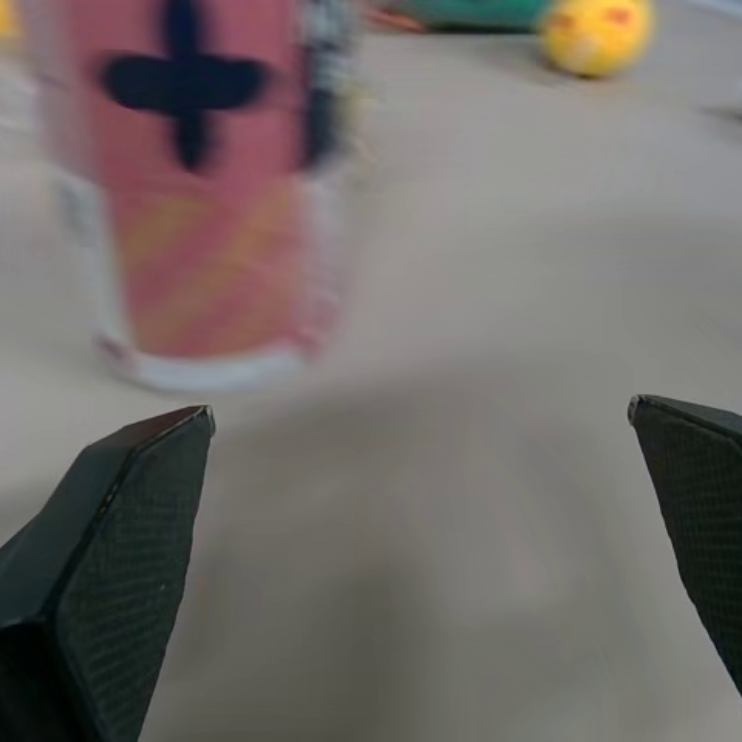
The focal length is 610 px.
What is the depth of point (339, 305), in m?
0.186
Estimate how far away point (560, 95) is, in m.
0.393
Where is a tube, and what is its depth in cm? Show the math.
Location: (197, 187)
Edge pixels: (65, 196), (337, 196)
Size in the image = 337 - 65 = 272 px
True size ≈ 5.8 cm
Distance = focal length · true size / size in the image = 610 · 5.8 / 272 = 13.0 cm
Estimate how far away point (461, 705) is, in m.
0.100
